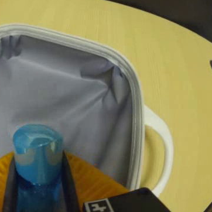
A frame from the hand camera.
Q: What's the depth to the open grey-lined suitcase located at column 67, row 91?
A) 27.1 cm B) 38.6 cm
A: A)
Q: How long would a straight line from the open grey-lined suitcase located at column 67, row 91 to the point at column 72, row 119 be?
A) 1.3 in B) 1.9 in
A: B)
